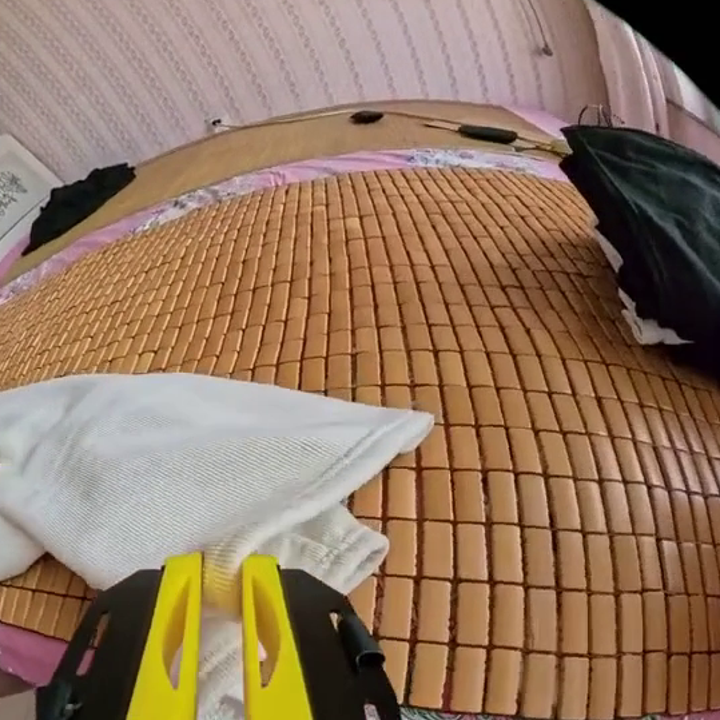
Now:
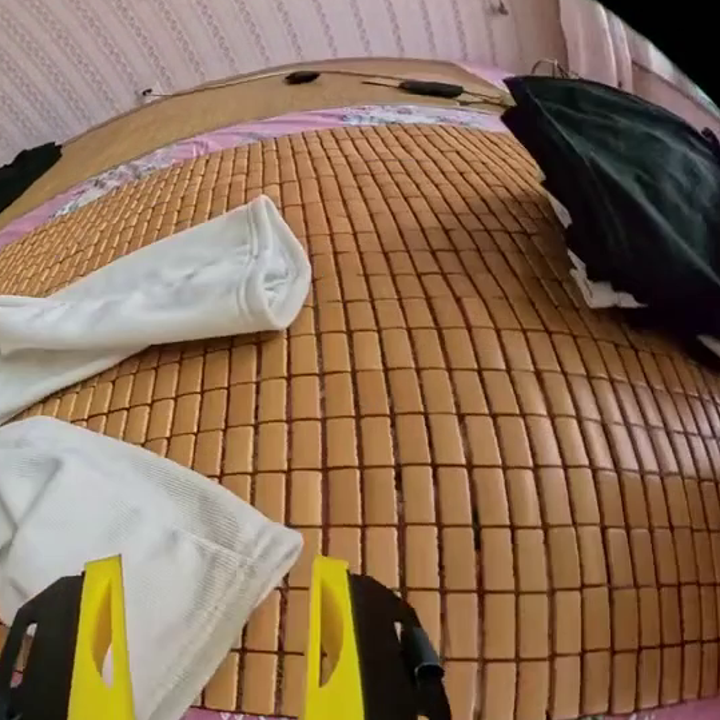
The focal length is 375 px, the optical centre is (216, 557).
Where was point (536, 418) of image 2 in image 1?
[598, 438]
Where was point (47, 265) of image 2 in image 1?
[132, 273]
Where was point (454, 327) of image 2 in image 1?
[525, 354]
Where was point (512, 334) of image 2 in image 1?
[575, 363]
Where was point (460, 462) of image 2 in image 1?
[536, 471]
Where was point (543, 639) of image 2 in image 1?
[609, 637]
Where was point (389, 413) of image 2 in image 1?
[474, 424]
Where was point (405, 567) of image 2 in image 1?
[492, 561]
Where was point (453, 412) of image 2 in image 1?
[529, 427]
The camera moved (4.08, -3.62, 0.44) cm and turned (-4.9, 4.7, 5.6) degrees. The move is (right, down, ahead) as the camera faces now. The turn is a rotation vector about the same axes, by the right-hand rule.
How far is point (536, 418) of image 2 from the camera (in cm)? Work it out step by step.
In image 1: (598, 438)
Lens distortion: too large to triangulate
Depth by eye ≈ 18.7 cm
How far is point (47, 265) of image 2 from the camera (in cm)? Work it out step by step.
In image 1: (132, 273)
Lens distortion: too large to triangulate
Depth by eye ≈ 46.6 cm
